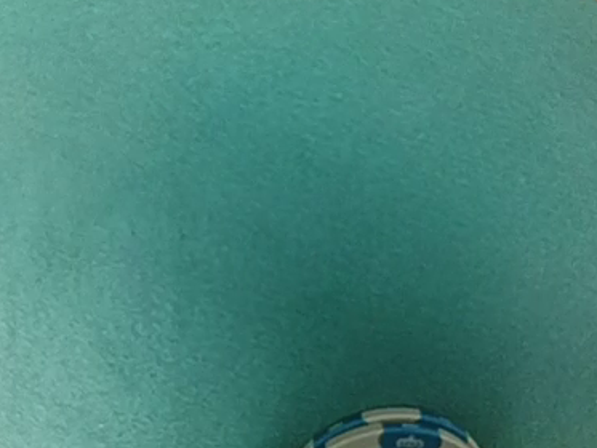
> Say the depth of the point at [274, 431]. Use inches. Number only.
3.7
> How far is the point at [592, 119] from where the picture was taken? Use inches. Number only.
3.3
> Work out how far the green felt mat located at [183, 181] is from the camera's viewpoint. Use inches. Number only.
3.4
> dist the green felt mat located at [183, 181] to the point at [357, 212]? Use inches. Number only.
1.1
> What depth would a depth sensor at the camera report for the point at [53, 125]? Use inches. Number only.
3.4
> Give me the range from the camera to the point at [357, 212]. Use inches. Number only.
3.4
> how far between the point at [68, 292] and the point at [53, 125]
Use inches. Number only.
1.1
